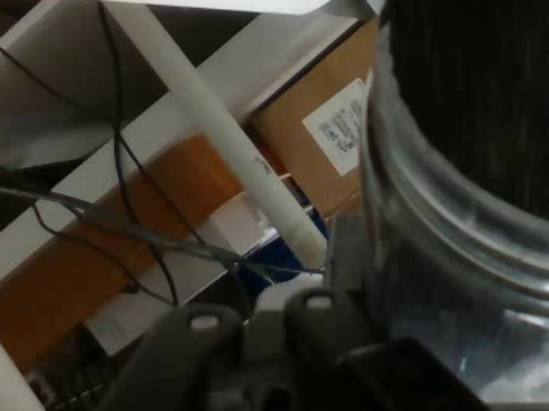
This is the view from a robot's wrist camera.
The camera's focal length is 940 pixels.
The distance between the lens and pixel (39, 16) is 1.28 metres.
The distance between the lens and pixel (351, 47) is 1.28 metres.
The distance between the lens and pixel (304, 139) is 1.30 metres.
The distance between the lens and pixel (165, 222) is 1.19 metres.
The distance between the lens and pixel (254, 86) is 1.22 metres.
The distance between the lens and pixel (307, 250) is 1.05 metres.
Pixel (39, 16) and pixel (165, 222) sit about 0.33 metres from each other.
